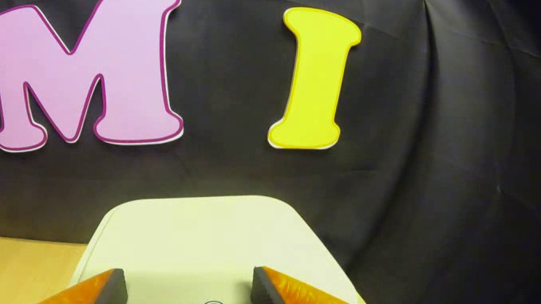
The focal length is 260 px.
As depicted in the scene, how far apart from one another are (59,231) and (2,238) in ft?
0.952

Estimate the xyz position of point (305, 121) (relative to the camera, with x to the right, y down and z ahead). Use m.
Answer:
(0.071, -0.067, 0.509)

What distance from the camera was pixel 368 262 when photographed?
740mm

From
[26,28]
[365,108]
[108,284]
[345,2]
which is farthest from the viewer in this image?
[365,108]

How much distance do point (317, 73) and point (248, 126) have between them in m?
0.182

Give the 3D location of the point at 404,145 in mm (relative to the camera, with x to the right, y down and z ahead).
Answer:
(383, -27, 646)

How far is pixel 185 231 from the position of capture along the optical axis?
222 millimetres

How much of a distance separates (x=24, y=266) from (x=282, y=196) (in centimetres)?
68.9

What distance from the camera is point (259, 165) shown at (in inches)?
20.38

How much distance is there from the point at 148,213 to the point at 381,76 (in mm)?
560

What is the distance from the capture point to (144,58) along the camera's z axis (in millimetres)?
358

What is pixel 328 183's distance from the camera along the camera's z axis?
60.0 cm

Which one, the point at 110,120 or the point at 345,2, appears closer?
the point at 110,120

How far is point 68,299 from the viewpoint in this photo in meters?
0.072

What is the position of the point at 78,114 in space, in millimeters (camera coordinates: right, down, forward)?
(-318, -81, 346)

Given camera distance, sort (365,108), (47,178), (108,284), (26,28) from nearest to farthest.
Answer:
(108,284)
(26,28)
(47,178)
(365,108)

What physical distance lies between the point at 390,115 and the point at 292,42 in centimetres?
31.8

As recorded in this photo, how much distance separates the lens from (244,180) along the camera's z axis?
1.710ft

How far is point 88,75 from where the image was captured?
1.081 feet

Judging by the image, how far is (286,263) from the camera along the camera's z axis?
0.629ft

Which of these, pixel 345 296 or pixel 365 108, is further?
pixel 365 108

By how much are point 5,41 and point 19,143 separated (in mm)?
236

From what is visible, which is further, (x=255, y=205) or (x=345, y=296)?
(x=255, y=205)
